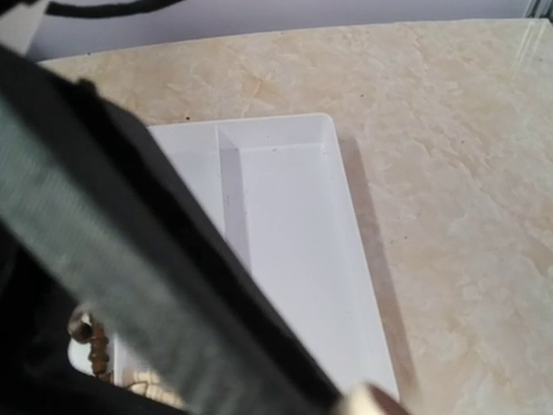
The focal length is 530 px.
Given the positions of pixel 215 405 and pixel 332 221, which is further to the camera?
pixel 332 221

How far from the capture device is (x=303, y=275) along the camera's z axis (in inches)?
16.48

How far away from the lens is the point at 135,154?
90 millimetres

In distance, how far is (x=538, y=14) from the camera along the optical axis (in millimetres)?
689

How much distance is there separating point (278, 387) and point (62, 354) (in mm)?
56

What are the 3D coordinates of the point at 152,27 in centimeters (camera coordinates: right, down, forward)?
(-14.9, -21.6, 61.7)

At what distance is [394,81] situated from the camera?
1.821ft

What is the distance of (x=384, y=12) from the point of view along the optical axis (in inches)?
26.22

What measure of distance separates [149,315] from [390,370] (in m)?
0.31

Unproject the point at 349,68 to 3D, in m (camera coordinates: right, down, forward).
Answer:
(0.078, -0.150, 0.564)

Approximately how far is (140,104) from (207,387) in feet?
1.65

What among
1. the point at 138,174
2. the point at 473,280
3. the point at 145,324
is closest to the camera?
the point at 145,324

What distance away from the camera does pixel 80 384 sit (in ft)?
0.30

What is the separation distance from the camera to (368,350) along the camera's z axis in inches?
15.07

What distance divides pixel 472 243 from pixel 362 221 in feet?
0.32

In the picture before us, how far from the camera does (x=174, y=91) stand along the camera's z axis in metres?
0.54

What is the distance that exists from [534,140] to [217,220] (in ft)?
1.08

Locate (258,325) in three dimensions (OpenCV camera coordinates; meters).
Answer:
(-0.003, 0.018, 0.082)

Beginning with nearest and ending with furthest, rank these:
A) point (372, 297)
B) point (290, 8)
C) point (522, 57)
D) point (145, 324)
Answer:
point (145, 324) → point (372, 297) → point (522, 57) → point (290, 8)

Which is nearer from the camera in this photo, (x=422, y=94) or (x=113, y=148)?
(x=113, y=148)

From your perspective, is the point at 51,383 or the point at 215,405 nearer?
the point at 215,405

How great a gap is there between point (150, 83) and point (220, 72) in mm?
75

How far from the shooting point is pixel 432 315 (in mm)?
401
